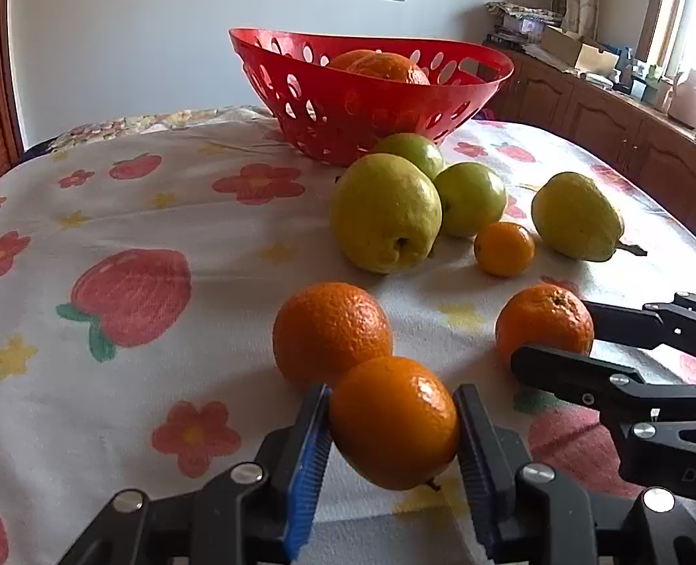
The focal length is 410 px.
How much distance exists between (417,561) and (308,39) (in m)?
0.449

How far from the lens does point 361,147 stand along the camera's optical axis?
0.293 m

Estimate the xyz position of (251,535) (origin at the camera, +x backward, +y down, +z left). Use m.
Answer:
(-0.065, 0.047, 0.020)

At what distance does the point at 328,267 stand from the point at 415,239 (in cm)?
5.4

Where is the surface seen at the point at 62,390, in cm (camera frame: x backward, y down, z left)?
(-14.7, 4.7, 13.2)

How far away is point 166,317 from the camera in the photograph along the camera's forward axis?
186 millimetres

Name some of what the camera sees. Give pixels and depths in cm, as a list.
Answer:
- red basket [334,117]: 26.5 cm

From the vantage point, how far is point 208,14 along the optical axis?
5.011 ft

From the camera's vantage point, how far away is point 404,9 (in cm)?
172.2

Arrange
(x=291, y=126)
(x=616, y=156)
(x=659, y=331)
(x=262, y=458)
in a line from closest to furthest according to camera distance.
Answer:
(x=262, y=458) < (x=659, y=331) < (x=291, y=126) < (x=616, y=156)

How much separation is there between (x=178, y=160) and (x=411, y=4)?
1.957m

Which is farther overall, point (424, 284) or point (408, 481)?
point (424, 284)

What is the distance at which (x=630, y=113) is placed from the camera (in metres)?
1.126

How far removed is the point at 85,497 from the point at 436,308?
0.605ft

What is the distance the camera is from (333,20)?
1.699 metres

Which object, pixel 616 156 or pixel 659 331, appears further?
pixel 616 156

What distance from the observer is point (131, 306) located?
7.46 inches

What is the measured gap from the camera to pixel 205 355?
0.172 meters
